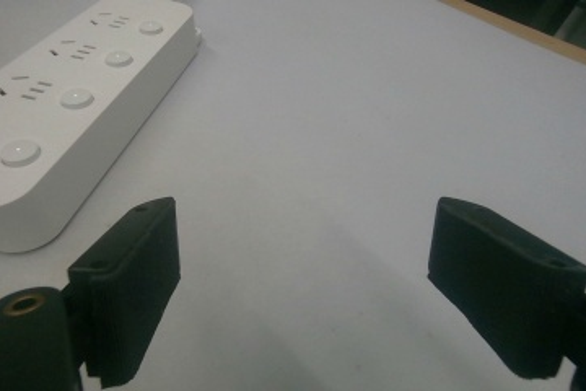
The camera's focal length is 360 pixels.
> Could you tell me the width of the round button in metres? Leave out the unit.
0.015
